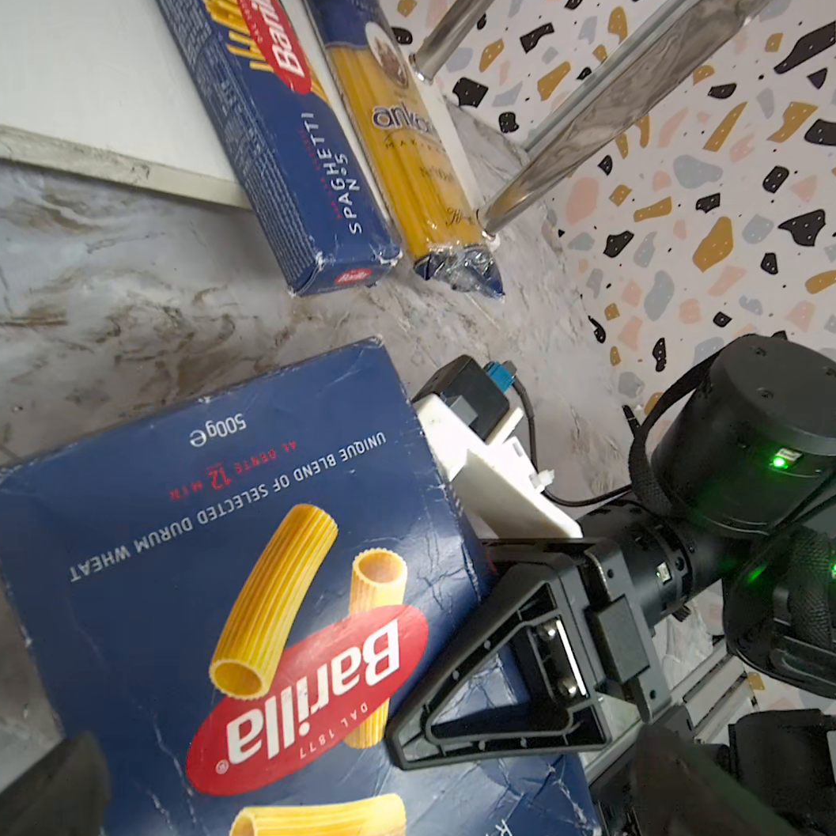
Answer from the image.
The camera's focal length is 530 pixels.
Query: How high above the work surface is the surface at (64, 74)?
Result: Relative to the work surface, the height of the surface at (64, 74) is 64 mm.
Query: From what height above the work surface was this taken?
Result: The lens's height over the work surface is 267 mm.
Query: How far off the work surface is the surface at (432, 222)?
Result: The surface at (432, 222) is 83 mm above the work surface.
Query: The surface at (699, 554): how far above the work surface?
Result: Measured up from the work surface, the surface at (699, 554) is at 176 mm.
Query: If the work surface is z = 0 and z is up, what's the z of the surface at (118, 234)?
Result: Measured up from the work surface, the surface at (118, 234) is at 0 mm.
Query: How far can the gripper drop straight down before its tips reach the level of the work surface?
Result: The fingertips are 183 mm off the work surface.
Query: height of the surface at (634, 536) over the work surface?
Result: Relative to the work surface, the height of the surface at (634, 536) is 161 mm.
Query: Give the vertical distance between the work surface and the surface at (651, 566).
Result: Measured up from the work surface, the surface at (651, 566) is at 165 mm.
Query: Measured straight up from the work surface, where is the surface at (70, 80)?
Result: The surface at (70, 80) is 65 mm above the work surface.
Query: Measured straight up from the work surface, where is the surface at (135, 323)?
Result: Measured up from the work surface, the surface at (135, 323) is at 0 mm.
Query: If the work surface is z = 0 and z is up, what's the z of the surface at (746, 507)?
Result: Relative to the work surface, the height of the surface at (746, 507) is 204 mm.
